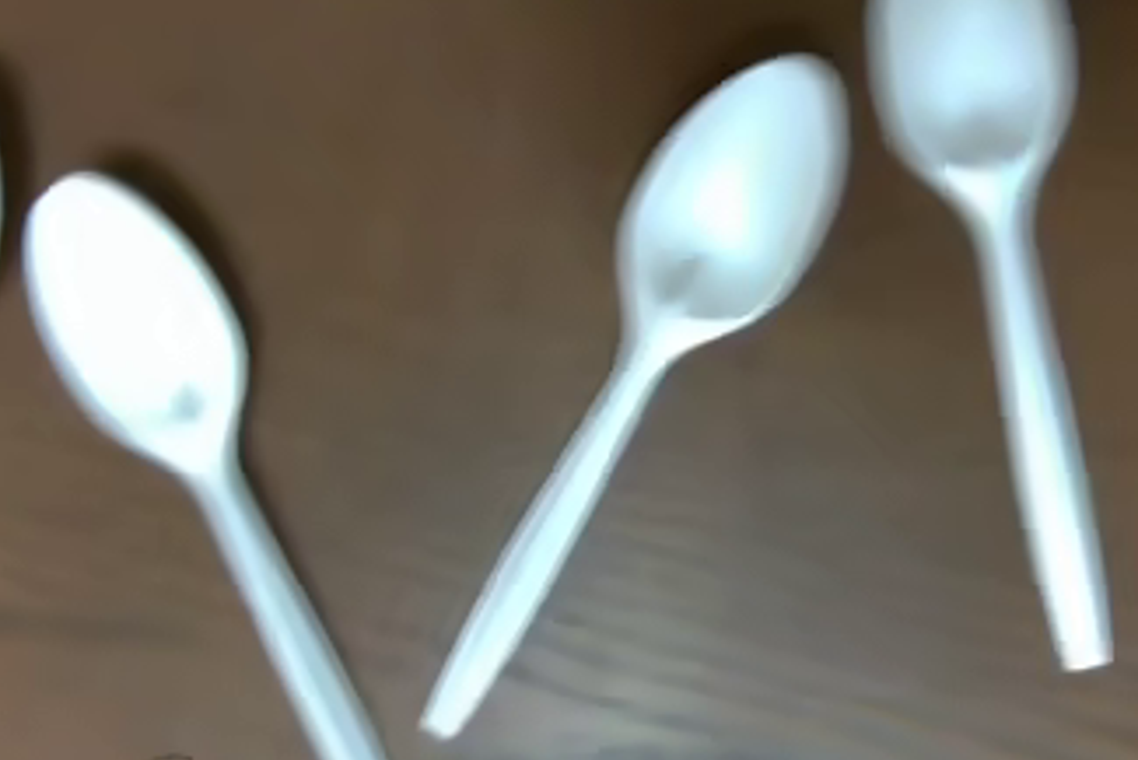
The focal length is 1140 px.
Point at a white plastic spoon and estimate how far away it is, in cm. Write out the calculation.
Location: (726, 222)
Opposite edges: (492, 685), (805, 58)
Apparent size = √((805 - 492)² + (685 - 58)²) = 701 px
True size ≈ 15.3 cm
Depth = focal length · true size / apparent size = 1140 · 15.3 / 701 = 24.9 cm
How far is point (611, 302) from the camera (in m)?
0.250
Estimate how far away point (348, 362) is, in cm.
25.3
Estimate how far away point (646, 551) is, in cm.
25.5
